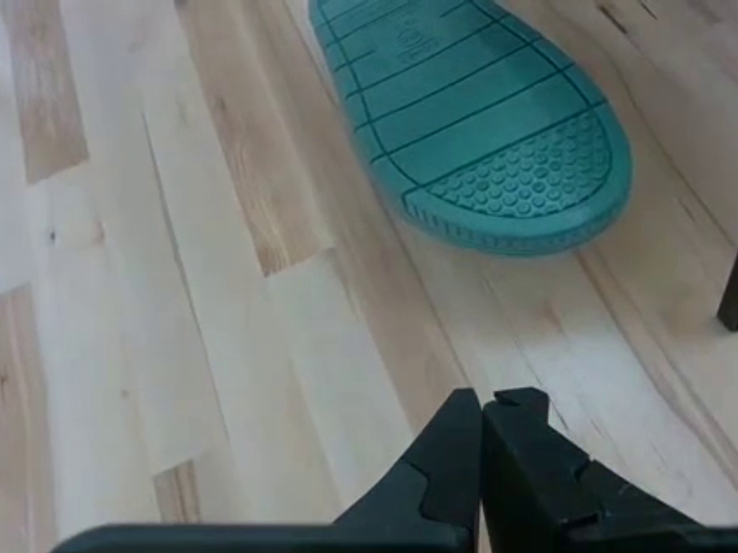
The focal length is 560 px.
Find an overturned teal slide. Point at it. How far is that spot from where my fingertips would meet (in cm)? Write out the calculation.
Where the fingertips would meet: at (479, 408), depth ≈ 10.9 cm
Overturned teal slide: at (475, 121), depth ≈ 24.5 cm
Forward = object depth - fingertip depth = 24.5 - 10.9 = 13.6 cm
Right of the fingertips ≈ 1.1 cm
Down from the fingertips ≈ -10.2 cm
Straight-line distance = √(forward² + right² + down²) = √(13.6² + 1.1² + (-10.2)²) = 17.0 cm
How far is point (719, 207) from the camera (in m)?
0.29
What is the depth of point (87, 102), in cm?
39.9
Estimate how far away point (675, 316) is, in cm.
27.2
